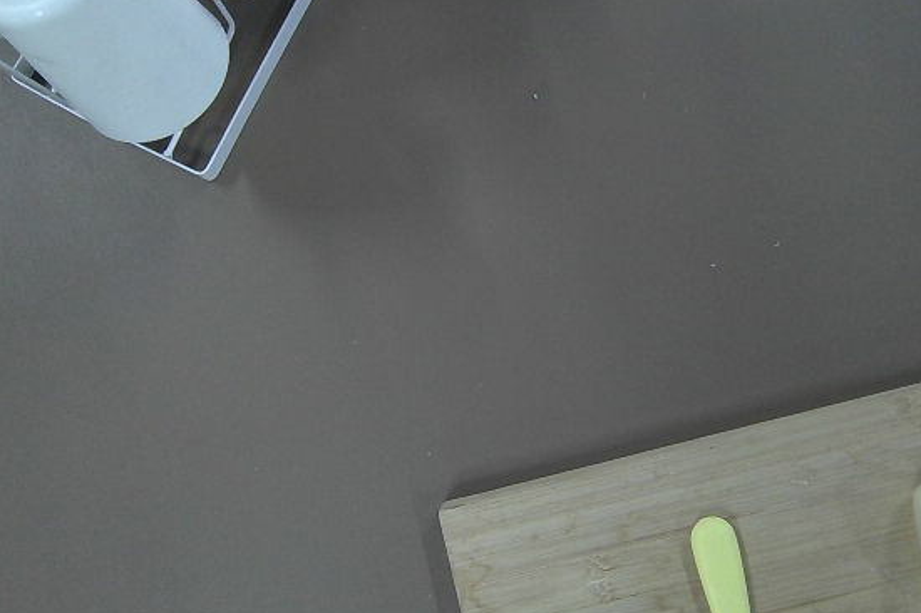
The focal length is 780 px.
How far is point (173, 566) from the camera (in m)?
0.416
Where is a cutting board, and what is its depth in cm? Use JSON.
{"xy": [571, 565], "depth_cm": 38.7}
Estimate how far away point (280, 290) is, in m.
0.432
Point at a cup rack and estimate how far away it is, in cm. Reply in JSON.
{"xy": [262, 20], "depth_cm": 44.7}
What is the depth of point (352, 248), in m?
0.432
